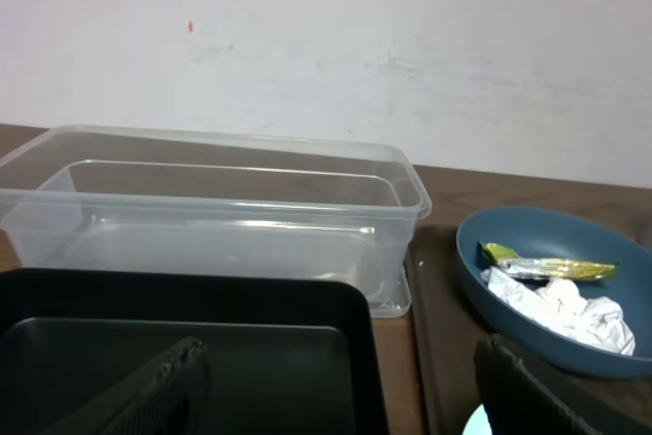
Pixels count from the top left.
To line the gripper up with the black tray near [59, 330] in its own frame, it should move 20.6 centimeters left and 12.8 centimeters down.
